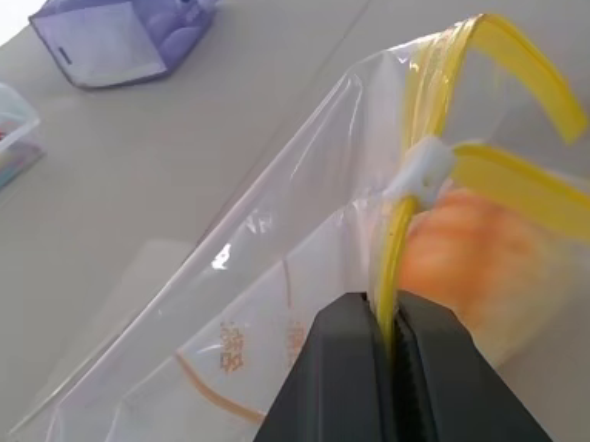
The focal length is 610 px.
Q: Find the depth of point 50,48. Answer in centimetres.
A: About 46.3 centimetres.
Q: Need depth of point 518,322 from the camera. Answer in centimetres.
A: About 18.3 centimetres.
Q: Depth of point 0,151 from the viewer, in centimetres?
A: About 39.4 centimetres.
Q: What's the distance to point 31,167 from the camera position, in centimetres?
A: About 41.7 centimetres.
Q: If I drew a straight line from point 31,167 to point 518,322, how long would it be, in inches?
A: About 13.6 inches.
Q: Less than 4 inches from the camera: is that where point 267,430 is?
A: Yes.
